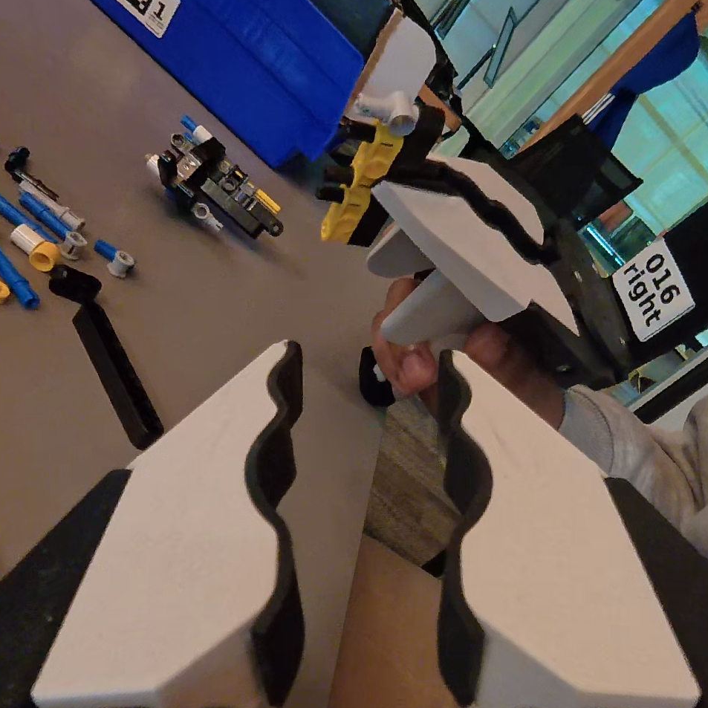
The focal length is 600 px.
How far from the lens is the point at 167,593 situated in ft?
0.238

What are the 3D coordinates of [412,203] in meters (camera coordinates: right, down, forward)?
(0.018, -0.042, 0.178)

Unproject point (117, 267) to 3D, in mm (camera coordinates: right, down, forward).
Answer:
(-89, -31, 236)

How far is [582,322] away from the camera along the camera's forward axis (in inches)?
9.38

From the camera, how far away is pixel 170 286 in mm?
262

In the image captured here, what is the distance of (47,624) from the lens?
6.9 centimetres

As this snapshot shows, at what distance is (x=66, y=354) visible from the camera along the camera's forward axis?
19.2 cm

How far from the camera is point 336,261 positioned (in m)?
0.435

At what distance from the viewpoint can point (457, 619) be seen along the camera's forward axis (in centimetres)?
7.0

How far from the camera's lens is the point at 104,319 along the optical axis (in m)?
0.205

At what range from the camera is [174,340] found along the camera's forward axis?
235 mm
